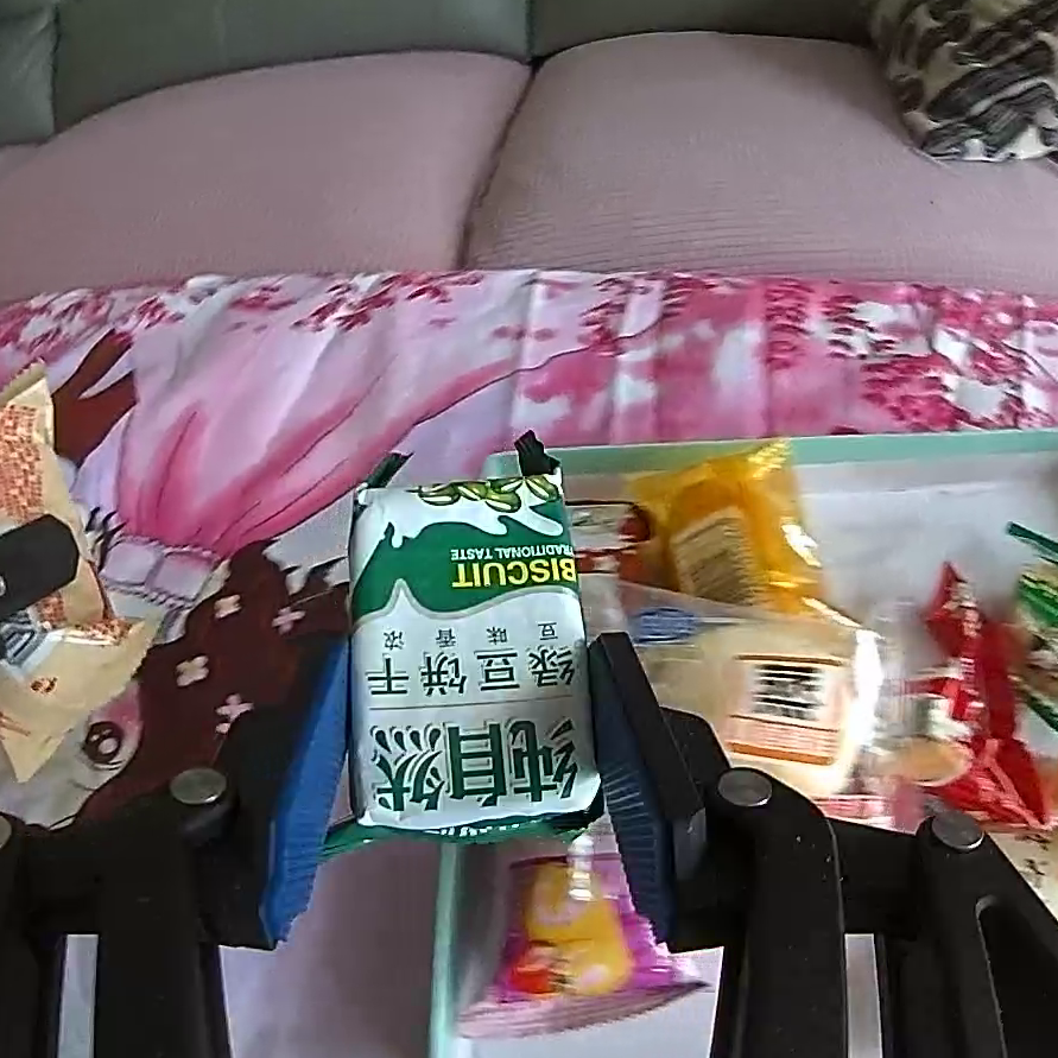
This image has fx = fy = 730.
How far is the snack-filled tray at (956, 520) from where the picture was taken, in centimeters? Estimated at 25 cm.
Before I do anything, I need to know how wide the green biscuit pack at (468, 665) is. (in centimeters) It measures about 4 cm.
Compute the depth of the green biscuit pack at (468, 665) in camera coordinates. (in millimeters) About 111 mm from the camera.
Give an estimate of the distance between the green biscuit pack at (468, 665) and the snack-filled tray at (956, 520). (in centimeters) Estimated: 25 cm.
